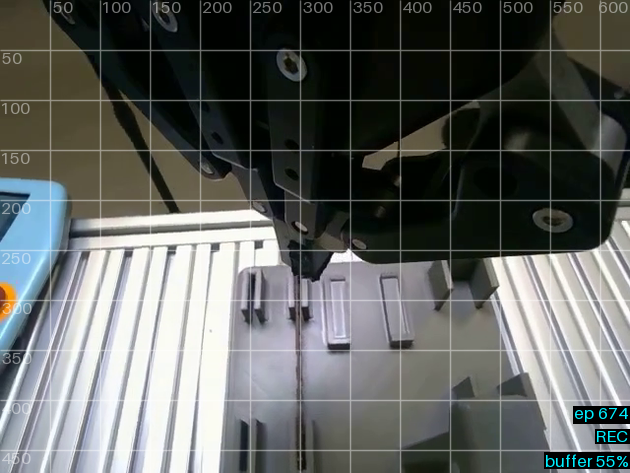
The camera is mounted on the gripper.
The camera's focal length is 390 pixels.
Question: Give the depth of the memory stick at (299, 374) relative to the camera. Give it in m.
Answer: 0.284

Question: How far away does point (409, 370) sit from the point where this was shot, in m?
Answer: 0.285

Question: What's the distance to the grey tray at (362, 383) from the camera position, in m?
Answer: 0.281

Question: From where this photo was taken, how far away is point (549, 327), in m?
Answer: 0.308

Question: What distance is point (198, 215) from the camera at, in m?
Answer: 0.373

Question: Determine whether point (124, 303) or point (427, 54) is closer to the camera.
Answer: point (427, 54)

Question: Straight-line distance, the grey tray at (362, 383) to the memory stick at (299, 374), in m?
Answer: 0.046

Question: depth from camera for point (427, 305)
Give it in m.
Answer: 0.312

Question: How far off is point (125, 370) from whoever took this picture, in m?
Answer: 0.297

